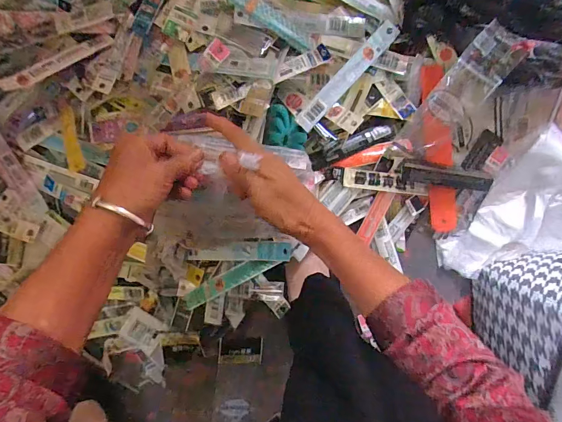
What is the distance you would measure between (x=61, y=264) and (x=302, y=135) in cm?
31.9

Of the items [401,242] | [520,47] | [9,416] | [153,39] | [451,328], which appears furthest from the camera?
[401,242]

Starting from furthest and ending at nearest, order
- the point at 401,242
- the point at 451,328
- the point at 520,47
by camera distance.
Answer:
1. the point at 401,242
2. the point at 520,47
3. the point at 451,328

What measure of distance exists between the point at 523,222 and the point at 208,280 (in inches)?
17.60

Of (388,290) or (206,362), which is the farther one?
(206,362)

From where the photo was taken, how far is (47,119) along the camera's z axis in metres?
0.494

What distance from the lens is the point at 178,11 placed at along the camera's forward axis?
0.478 m

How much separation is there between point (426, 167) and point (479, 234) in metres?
0.132

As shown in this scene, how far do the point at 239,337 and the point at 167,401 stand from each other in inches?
6.01

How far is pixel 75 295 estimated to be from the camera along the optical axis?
245 millimetres

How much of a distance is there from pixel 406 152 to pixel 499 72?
14.0 centimetres

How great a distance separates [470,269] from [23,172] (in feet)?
2.178

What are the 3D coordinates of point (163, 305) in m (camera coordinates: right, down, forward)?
(-0.173, 0.139, 0.522)

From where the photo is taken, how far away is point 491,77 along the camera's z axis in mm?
430

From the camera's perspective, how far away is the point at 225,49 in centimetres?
45.7

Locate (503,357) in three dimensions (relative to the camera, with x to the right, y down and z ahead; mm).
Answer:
(272, 179, 434)

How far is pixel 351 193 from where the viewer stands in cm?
49.4

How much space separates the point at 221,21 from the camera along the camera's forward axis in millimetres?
477

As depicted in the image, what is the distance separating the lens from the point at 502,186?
50.3 cm

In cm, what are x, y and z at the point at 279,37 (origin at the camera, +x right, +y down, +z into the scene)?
(-0.2, -23.7, 48.5)

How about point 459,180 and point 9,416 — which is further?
point 459,180

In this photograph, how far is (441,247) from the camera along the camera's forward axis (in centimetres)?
53.5
